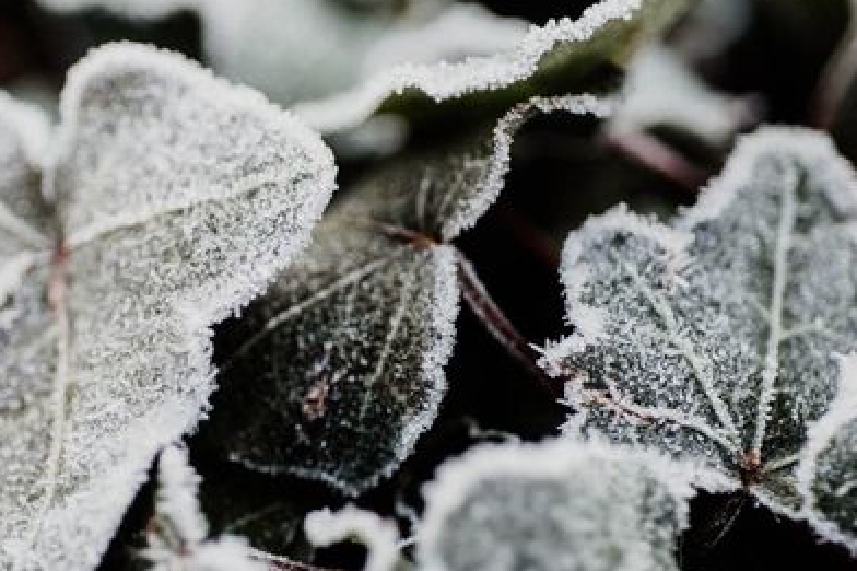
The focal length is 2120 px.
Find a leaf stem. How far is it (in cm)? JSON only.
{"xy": [499, 322], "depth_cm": 19.4}
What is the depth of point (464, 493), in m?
0.167
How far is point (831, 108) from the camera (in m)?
0.240
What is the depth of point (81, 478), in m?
0.185
